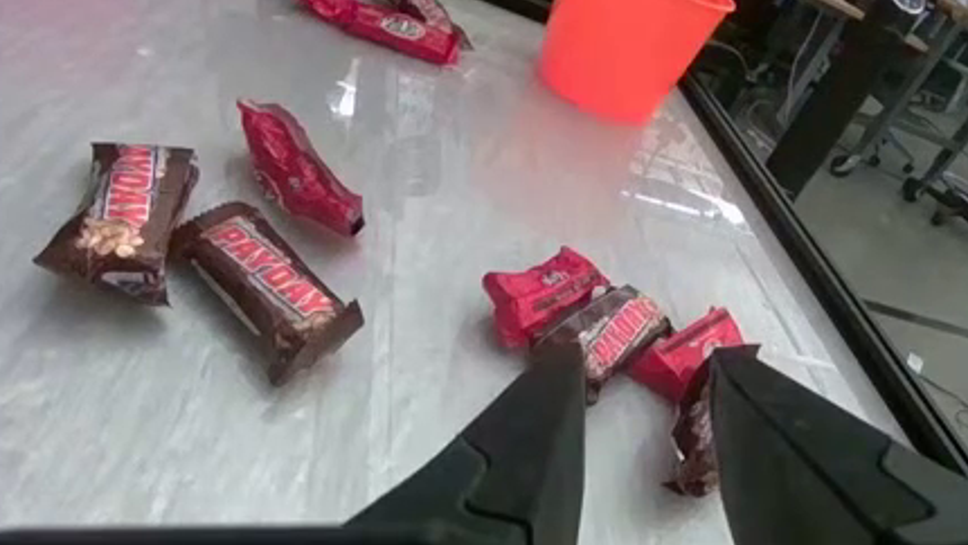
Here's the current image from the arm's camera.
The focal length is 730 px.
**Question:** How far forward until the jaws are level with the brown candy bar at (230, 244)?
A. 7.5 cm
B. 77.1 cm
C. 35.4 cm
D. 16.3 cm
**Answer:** D

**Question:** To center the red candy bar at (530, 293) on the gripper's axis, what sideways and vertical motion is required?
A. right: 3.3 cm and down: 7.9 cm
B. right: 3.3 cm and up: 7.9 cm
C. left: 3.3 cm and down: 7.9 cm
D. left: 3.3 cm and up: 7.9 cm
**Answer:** C

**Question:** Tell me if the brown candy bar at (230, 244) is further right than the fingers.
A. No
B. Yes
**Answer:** A

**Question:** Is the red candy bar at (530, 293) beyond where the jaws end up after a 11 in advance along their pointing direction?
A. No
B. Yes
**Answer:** A

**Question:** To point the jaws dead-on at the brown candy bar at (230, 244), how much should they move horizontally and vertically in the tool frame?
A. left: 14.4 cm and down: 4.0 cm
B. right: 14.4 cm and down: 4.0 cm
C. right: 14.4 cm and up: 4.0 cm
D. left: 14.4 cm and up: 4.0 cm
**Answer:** A

